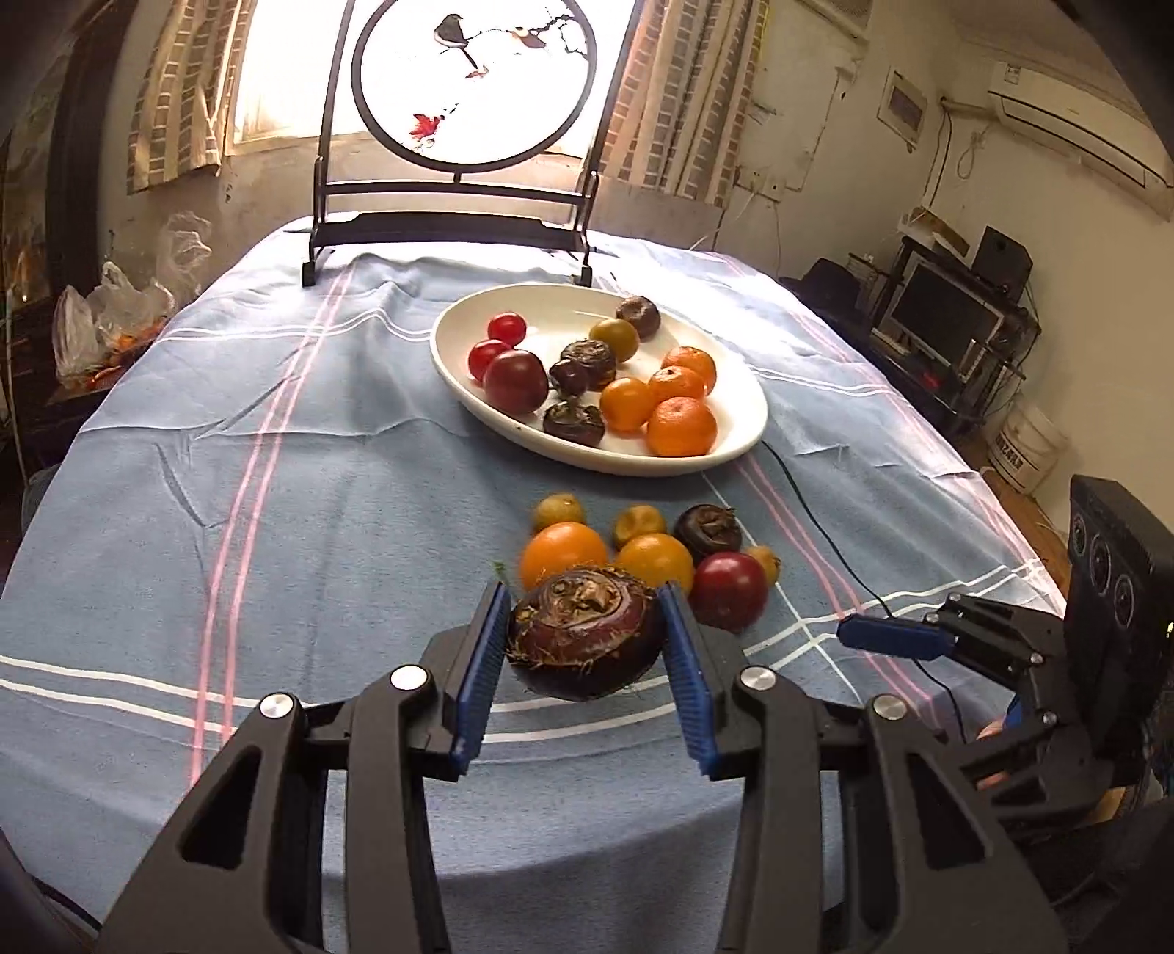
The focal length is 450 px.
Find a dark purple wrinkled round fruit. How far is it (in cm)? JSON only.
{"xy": [588, 630], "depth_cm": 9.7}
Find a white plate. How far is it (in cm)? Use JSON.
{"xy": [560, 316], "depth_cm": 40.2}
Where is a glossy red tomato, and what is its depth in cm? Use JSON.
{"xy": [507, 326], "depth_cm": 33.5}
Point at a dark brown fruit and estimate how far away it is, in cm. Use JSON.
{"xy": [642, 310], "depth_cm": 39.9}
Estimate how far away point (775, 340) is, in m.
0.556
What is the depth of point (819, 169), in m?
1.130
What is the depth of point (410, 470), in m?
0.238
